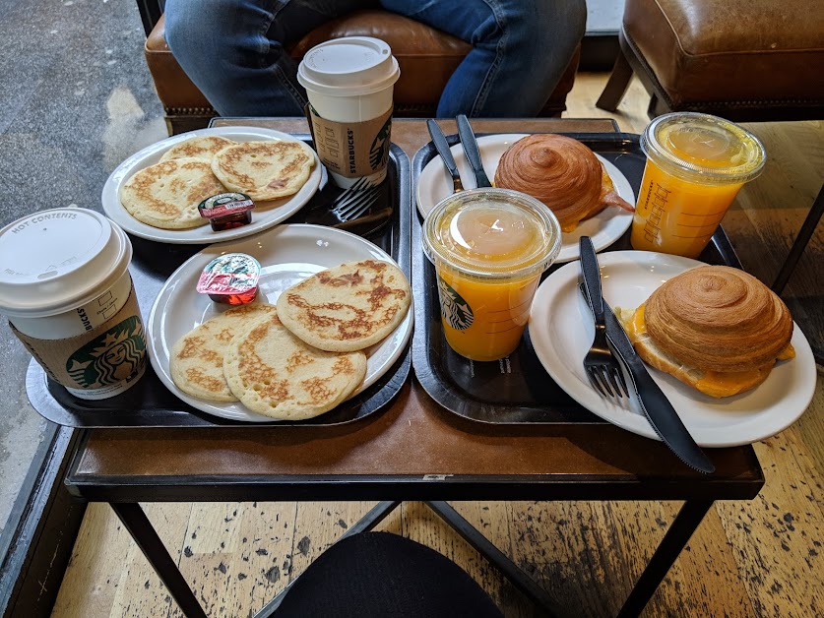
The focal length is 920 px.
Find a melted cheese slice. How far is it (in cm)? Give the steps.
Pixel: (705, 377)
Edge pixels: (618, 314), (758, 383)
Apparent size = √((758 - 618)² + (383 - 314)²) = 156 px
True size ≈ 11.2 cm
Depth = focal length × true size / apparent size = 920 × 11.2 / 156 = 66.1 cm
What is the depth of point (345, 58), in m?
0.791
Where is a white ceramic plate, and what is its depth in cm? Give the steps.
Pixel: (692, 406)
Edge pixels: (535, 298), (796, 418)
Apparent size = √((796 - 535)² + (418 - 298)²) = 287 px
True size ≈ 21.1 cm
Depth = focal length × true size / apparent size = 920 × 21.1 / 287 = 67.6 cm
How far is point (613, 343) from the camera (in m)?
0.680
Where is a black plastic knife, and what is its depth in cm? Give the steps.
Pixel: (653, 397)
Edge pixels: (584, 271), (706, 473)
Apparent size = √((706 - 584)² + (473 - 271)²) = 236 px
True size ≈ 16.3 cm
Depth = focal length × true size / apparent size = 920 × 16.3 / 236 = 63.5 cm
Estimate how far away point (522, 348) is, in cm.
71.4
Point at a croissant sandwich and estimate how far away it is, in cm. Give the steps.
Pixel: (713, 329)
Edge pixels: (622, 321), (792, 335)
Apparent size = √((792 - 622)² + (335 - 321)²) = 171 px
True size ≈ 12.1 cm
Depth = focal length × true size / apparent size = 920 × 12.1 / 171 = 65.1 cm
